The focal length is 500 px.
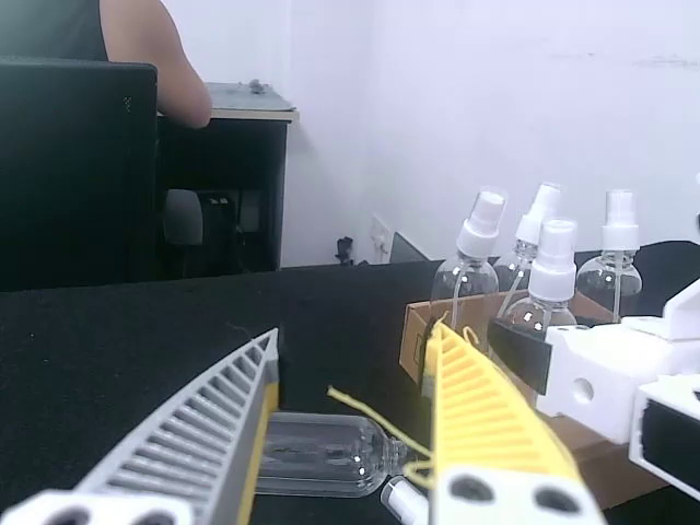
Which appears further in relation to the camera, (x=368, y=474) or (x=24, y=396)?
(x=24, y=396)

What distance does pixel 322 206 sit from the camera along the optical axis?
1.719m

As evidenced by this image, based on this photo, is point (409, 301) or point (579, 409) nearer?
point (579, 409)

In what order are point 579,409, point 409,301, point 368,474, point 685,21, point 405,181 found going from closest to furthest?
point 579,409, point 368,474, point 409,301, point 685,21, point 405,181

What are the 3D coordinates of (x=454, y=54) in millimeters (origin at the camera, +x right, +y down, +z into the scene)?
(261, -448, 1101)

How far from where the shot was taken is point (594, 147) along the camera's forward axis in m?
0.796

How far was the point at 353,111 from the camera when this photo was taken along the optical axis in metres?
1.574

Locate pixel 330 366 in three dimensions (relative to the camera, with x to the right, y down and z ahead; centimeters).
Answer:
(-0.4, 8.4, 37.7)

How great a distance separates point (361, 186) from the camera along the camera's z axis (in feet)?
5.346

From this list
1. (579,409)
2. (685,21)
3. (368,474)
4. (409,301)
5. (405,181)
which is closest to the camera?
(579,409)

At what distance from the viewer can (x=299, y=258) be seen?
71.59 inches

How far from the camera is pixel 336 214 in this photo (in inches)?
68.21

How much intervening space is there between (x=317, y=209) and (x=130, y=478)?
1.659 m

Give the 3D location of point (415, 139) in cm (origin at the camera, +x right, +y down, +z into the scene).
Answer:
(20.4, -30.5, 128.8)

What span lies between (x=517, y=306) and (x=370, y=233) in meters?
1.332

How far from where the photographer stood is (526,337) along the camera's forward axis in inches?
9.25

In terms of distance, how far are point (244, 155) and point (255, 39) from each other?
37.4 centimetres

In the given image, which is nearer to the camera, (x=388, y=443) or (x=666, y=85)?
(x=388, y=443)

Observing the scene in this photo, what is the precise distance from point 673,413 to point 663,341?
4.3 centimetres

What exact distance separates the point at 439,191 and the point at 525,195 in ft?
0.966

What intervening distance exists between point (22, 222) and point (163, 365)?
1.447 ft

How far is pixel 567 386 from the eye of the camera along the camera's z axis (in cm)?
21.1

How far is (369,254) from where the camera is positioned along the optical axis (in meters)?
1.642
